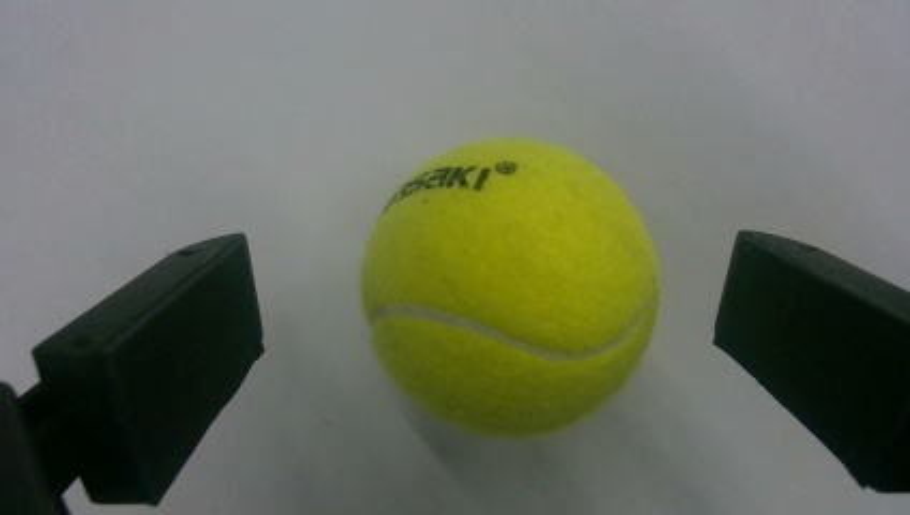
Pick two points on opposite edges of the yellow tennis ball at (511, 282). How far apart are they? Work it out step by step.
Real size: about 5.9 cm
Endpoints: (511, 140), (511, 434)
Size in the image = 434 - 140 = 294 px
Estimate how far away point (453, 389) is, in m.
0.088
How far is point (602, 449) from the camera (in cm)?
13.6
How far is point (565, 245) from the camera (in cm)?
8.3
